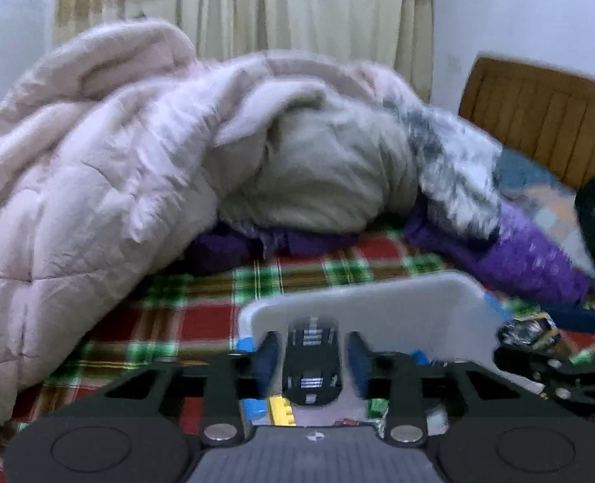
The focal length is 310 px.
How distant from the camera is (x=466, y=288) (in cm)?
33.0

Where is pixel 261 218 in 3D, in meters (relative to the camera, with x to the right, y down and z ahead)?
(-0.069, -0.044, 0.597)

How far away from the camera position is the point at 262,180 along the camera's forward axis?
0.549 m

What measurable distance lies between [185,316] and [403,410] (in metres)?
0.463

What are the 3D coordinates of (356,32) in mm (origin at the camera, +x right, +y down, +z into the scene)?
(358, -1357, 1676)

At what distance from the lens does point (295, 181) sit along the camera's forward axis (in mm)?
541

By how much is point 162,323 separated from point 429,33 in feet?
7.645

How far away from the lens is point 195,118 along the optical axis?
441 millimetres

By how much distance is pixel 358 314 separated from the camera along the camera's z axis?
1.083 ft

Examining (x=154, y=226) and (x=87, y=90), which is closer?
(x=154, y=226)

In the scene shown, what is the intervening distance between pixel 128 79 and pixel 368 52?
1743 mm

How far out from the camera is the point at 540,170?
2.892 feet

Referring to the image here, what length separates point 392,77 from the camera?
83.5 centimetres

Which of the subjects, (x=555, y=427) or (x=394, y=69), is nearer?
(x=555, y=427)

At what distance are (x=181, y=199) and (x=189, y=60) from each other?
0.421 m

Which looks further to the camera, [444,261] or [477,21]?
[477,21]

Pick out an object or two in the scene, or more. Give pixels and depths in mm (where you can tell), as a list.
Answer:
- racing car (528, 334)
- wooden headboard (566, 119)
- white bin (397, 300): 336 mm
- black toy car (311, 365): 122 mm

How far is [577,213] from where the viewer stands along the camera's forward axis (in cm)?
62.8
